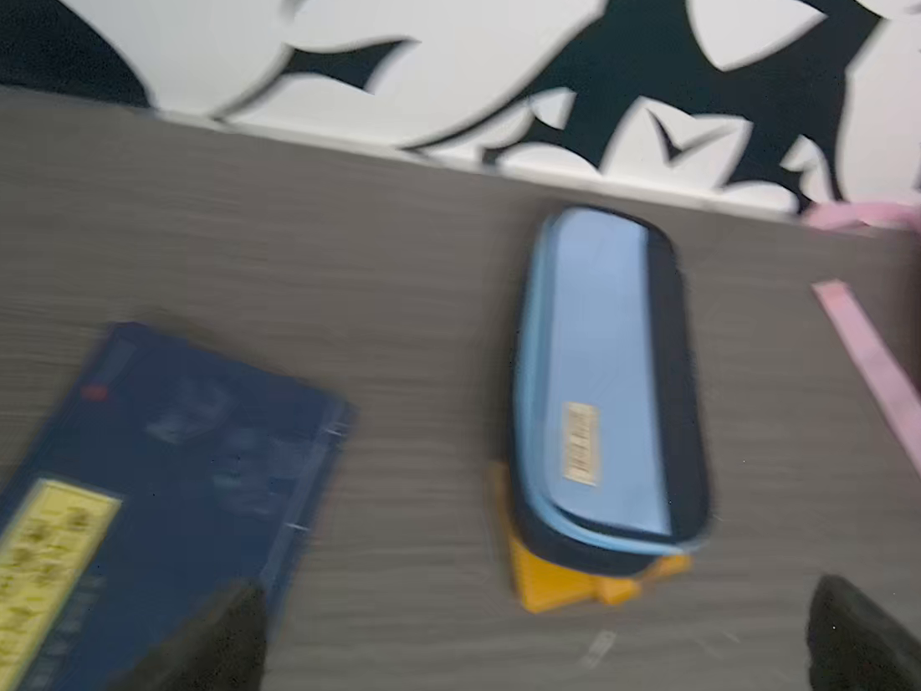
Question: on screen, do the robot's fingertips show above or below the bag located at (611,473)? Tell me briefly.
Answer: In the photo, the robot's fingertips are below the bag located at (611,473).

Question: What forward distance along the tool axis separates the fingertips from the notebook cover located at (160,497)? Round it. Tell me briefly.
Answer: About 14 cm, forward only.

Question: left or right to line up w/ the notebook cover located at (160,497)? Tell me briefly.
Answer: Pretty sure it's left.

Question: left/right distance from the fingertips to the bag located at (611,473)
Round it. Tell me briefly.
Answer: Best guess: 5 cm right.

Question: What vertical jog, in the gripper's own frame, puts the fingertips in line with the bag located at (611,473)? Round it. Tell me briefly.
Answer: Shift 12 cm down.

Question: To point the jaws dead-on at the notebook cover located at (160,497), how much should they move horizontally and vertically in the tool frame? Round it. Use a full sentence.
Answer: It's 17 cm left and 11 cm down in the gripper's frame.

